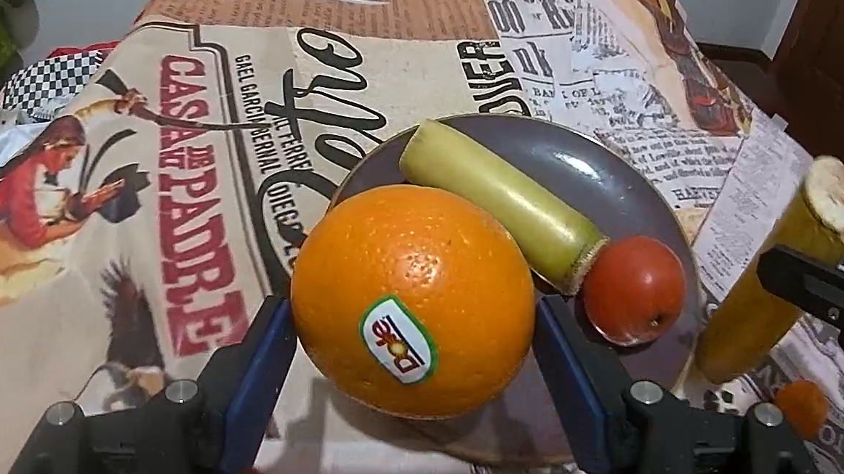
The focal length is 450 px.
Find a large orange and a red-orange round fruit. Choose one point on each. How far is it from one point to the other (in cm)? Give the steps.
Large orange: at (413, 301), depth: about 9.2 cm
Red-orange round fruit: at (634, 284), depth: about 17.0 cm
Gap across the image: about 9.4 cm
Depth gap = 17.0 - 9.2 = 7.8 cm
Straight-line distance = sqrt(gap across the image^2 + depth gap^2) = sqrt(9.4^2 + 7.8^2) = 12.2 cm
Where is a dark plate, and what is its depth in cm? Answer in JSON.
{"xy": [517, 425], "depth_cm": 16.0}
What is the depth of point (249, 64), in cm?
33.6
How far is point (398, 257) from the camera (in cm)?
9.6
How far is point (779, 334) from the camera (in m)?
0.134
